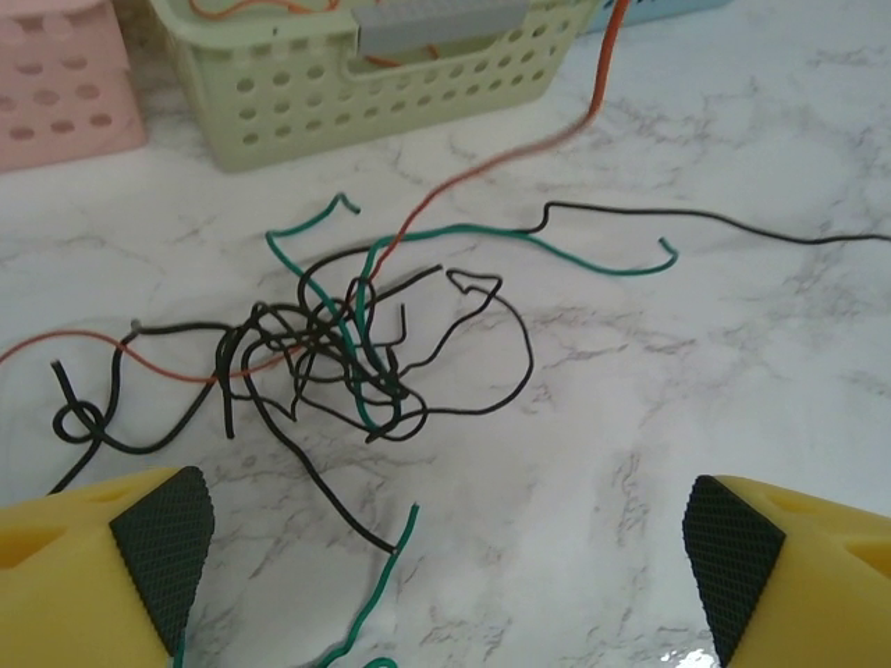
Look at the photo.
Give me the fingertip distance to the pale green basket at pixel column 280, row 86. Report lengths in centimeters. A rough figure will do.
19 cm
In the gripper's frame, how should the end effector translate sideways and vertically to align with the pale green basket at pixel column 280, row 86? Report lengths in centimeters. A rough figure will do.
7 cm to the left / 5 cm up
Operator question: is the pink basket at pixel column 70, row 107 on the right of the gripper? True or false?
false
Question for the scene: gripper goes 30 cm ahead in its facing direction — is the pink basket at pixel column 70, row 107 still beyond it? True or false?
false
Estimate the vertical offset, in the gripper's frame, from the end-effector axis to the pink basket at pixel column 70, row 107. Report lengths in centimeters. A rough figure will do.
5 cm up
